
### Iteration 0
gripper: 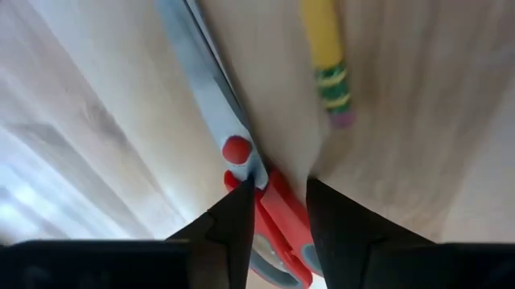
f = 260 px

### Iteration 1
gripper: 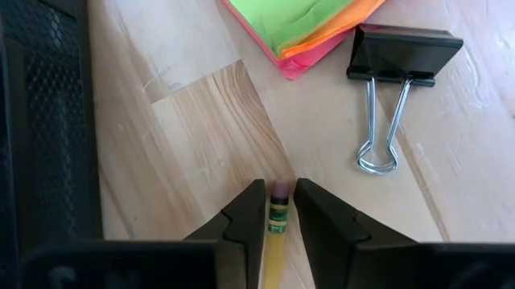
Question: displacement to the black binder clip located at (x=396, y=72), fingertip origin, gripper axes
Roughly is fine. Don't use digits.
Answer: right one inch, up two inches, back zero inches

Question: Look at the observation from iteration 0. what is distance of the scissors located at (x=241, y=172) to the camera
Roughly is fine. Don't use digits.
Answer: four inches


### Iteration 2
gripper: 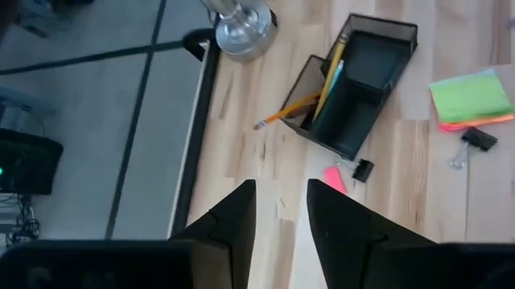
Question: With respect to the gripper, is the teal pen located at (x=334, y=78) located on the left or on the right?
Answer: right


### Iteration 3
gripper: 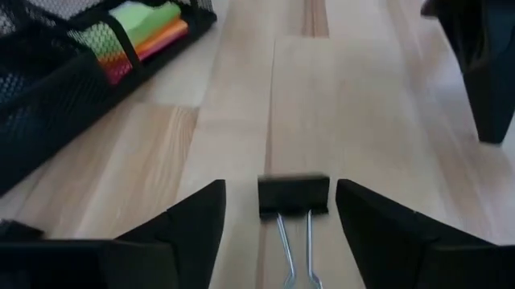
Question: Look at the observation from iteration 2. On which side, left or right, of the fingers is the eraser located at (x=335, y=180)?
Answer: right

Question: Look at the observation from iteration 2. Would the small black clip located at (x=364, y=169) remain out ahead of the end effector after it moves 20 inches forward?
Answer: no

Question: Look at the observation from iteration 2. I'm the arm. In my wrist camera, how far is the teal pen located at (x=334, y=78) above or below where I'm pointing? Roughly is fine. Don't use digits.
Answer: up one inch

